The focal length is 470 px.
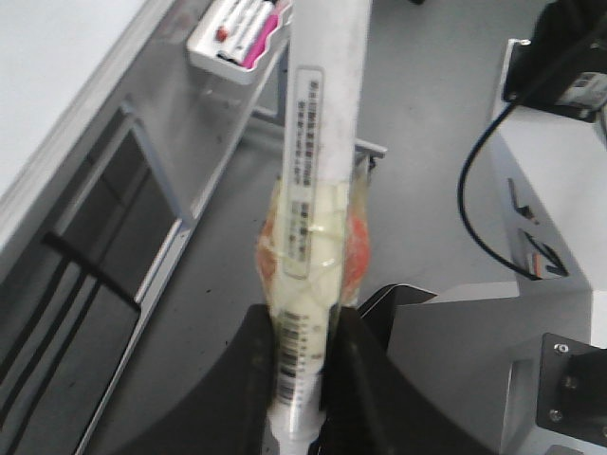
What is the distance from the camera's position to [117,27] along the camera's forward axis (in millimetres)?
361

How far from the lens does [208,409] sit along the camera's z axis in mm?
71

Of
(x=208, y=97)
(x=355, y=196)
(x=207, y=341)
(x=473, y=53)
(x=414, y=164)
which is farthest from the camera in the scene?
(x=473, y=53)

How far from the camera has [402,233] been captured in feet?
4.077

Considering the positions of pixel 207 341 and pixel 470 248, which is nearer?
pixel 207 341

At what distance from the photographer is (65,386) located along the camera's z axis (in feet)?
1.658

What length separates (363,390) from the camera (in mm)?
78

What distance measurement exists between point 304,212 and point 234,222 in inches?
44.48

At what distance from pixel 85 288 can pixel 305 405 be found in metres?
0.433

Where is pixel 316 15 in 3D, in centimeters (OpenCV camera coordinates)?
(0.2, -3.6, 8.8)

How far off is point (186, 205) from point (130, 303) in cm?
16.6

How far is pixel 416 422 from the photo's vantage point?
0.070 m

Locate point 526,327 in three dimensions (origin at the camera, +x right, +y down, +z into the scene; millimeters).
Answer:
(260, 139, 550)

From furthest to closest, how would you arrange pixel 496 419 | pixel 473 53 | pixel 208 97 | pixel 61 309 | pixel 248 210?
1. pixel 473 53
2. pixel 248 210
3. pixel 208 97
4. pixel 496 419
5. pixel 61 309

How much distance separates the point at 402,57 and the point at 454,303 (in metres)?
0.986

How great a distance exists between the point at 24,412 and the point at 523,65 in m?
0.567

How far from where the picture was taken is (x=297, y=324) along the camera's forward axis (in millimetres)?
105

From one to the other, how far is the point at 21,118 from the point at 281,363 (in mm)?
287

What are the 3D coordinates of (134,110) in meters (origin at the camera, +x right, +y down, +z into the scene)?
(-0.169, -0.098, 0.469)

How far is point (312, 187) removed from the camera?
0.097 m

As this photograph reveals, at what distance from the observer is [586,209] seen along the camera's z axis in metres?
0.467

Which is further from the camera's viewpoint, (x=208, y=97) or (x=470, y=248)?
(x=470, y=248)
